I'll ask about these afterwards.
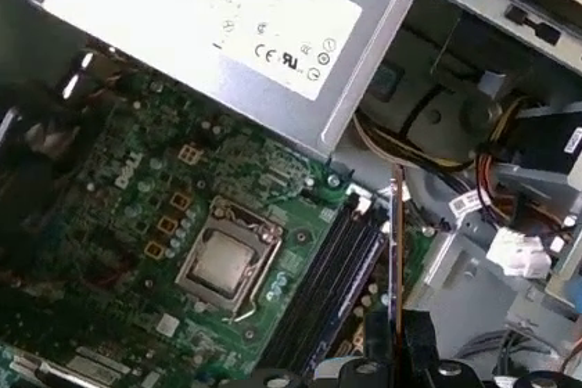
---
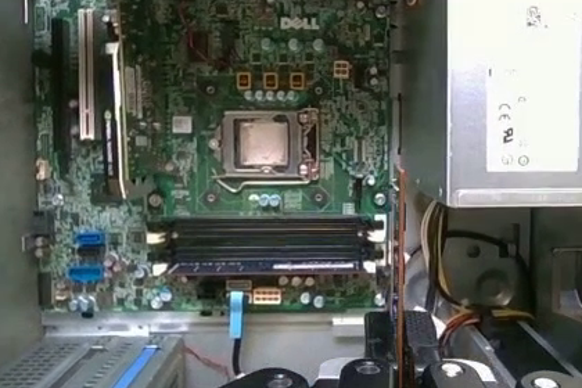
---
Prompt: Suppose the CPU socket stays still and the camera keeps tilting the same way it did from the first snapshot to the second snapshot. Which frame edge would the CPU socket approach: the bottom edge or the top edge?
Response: the top edge

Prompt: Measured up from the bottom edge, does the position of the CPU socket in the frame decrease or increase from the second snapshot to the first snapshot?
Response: decrease

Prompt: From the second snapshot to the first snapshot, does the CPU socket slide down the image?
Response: yes

